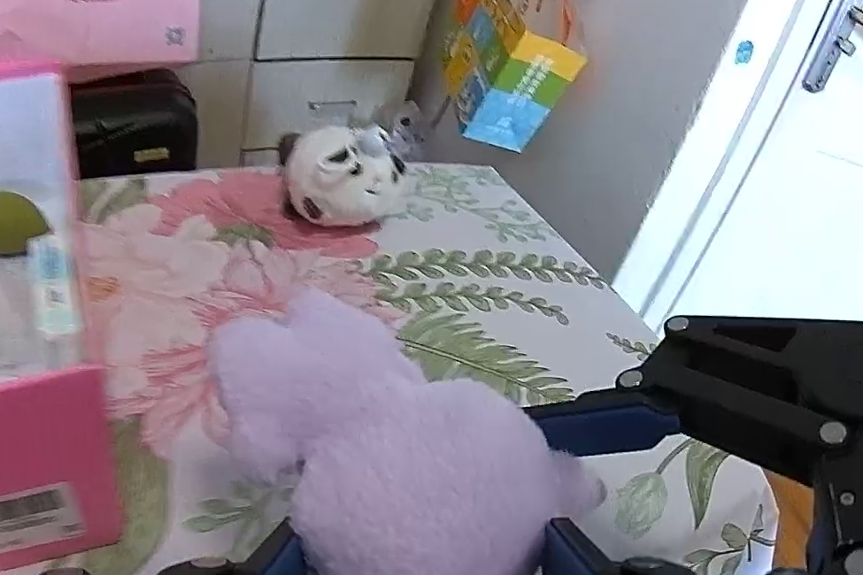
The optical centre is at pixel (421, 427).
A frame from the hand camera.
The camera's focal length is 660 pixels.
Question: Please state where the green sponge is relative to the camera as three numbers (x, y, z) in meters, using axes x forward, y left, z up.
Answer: (0.342, 0.255, 0.096)

